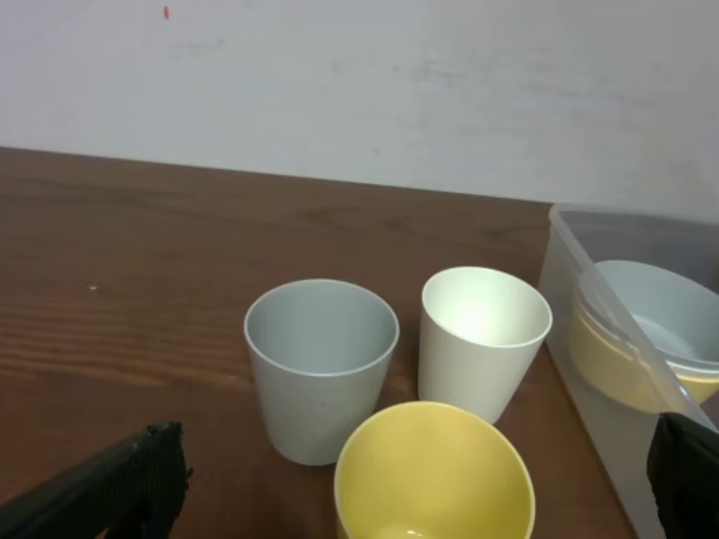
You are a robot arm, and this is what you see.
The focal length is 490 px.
How much should the end effector move right or left, up or down, and forward or back to get to the yellow cup at (432, 479)?
(1) 0.5 in right, 4.5 in up and 3.5 in forward (2) 0.5 in right, 4.5 in down and 3.5 in forward
2
In a straight line, how far is the white cup at (486, 312) from the fingertips?
(1) 9.1 in (2) 4.3 in (3) 2.0 in
1
